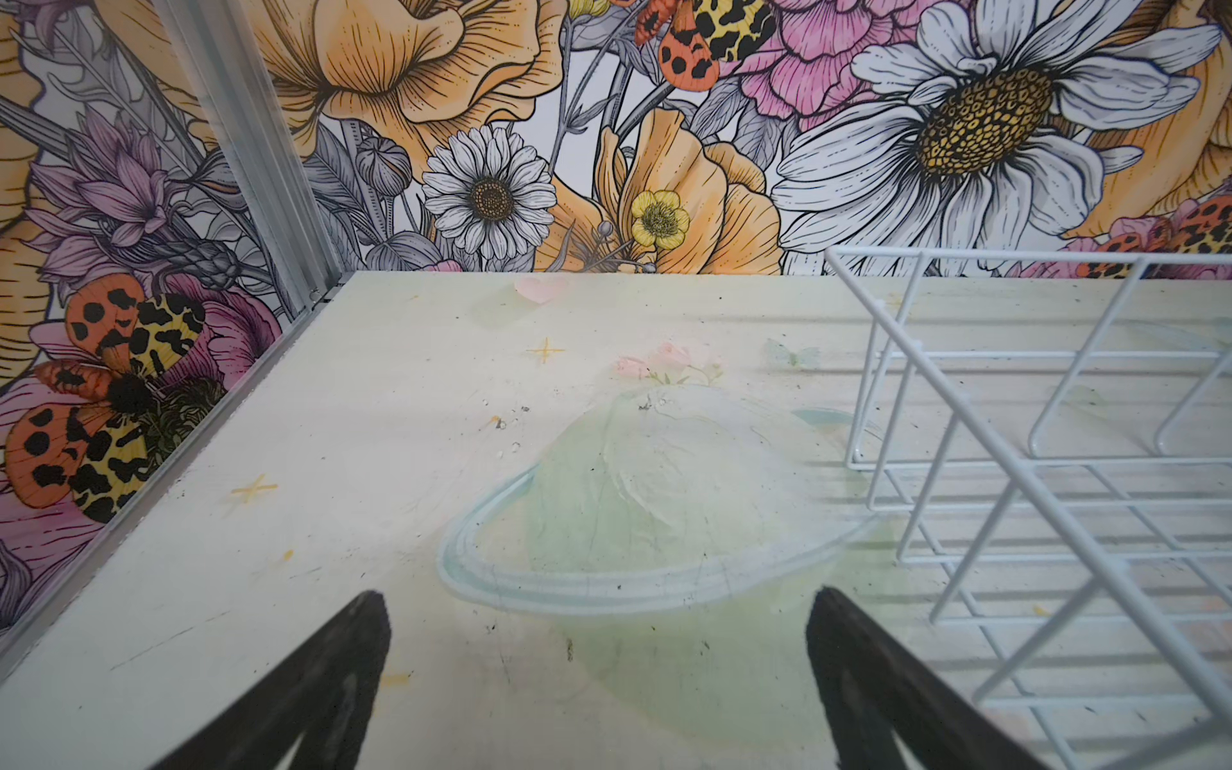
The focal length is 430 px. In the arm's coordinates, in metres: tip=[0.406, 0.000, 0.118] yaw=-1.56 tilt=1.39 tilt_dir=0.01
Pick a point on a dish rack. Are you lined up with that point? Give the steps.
Dish rack: at (1105, 563)
Spot straight below the gripper: (594, 765)
Gap right in the image ≈ 0.110 m
Gap up in the image ≈ 0.007 m
Image right, in the arm's axes = (cos(yaw), sin(yaw)) = (cos(-1.56), sin(-1.56)) = (0.011, -1.000)
Image up, in the arm's axes = (-sin(yaw), cos(yaw)) = (1.000, 0.011)
Move = gap right × image right + gap up × image up = 0.110 × (0.011, -1.000) + 0.007 × (1.000, 0.011) = (0.008, -0.110) m
Target = tip + move = (0.406, 0.000) + (0.008, -0.110) = (0.414, -0.110) m
Distance to move = √(0.008² + (-0.110)²) = 0.110 m
Lined up (within 0.02 m)? 0.110 ≥ 0.02, so no
